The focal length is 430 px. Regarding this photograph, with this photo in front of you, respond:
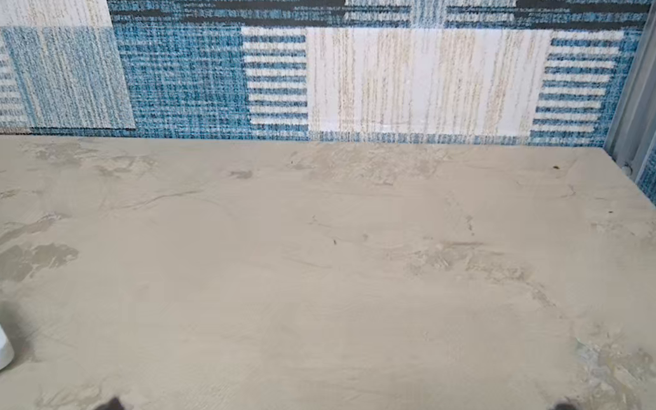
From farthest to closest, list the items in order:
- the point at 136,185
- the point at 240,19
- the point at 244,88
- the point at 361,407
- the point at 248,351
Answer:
1. the point at 244,88
2. the point at 240,19
3. the point at 136,185
4. the point at 248,351
5. the point at 361,407

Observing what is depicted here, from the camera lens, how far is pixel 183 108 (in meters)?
0.51

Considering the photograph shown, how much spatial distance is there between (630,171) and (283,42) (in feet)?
1.29

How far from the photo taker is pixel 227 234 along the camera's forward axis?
13.72 inches

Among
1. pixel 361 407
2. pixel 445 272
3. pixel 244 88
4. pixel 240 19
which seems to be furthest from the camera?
pixel 244 88

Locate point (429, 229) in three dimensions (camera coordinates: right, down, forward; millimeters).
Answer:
(83, 18, 349)

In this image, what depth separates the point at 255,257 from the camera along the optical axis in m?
0.33

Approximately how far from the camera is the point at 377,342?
0.870 feet

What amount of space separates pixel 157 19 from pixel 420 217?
34.1 centimetres

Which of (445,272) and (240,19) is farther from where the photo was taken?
(240,19)

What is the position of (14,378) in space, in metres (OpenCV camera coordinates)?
(-0.179, 0.093, 0.252)

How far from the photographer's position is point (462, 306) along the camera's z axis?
0.29 meters

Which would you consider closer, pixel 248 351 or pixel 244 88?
pixel 248 351

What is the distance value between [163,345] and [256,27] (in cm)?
32.2

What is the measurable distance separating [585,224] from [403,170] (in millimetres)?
162

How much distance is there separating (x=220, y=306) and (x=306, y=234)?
8.7 centimetres

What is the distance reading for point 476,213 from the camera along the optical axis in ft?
1.20

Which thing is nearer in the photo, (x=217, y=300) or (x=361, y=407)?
(x=361, y=407)

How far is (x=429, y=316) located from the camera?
0.919ft

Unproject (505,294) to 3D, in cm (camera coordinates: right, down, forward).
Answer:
(12.1, 5.7, 29.3)

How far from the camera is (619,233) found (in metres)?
0.34

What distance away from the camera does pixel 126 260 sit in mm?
325

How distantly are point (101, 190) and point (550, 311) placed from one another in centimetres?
38.2
